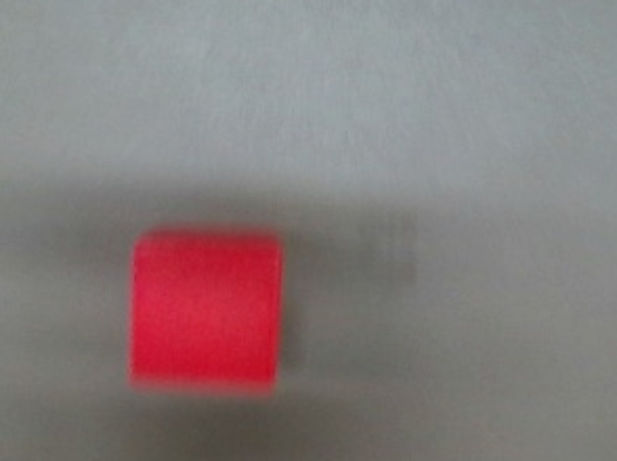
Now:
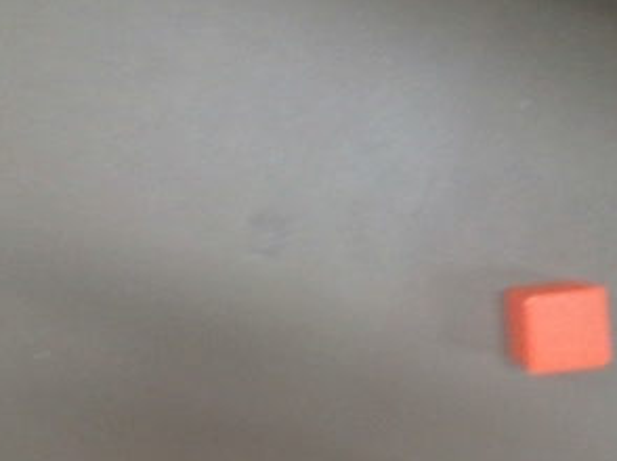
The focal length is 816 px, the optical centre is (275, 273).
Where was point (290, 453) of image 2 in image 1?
out of view
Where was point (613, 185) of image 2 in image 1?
out of view
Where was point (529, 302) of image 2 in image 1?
out of view
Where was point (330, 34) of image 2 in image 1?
out of view
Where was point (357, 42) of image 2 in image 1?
out of view
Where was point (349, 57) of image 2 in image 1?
out of view
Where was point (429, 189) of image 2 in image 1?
out of view
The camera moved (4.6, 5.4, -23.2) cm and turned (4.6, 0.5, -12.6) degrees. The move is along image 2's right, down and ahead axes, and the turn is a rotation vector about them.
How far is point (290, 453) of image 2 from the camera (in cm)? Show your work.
Match in image 1: out of view, so can't triangulate
Depth by eye ≈ 56.3 cm
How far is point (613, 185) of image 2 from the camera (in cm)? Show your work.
Match in image 1: out of view, so can't triangulate
Depth by eye ≈ 54.3 cm
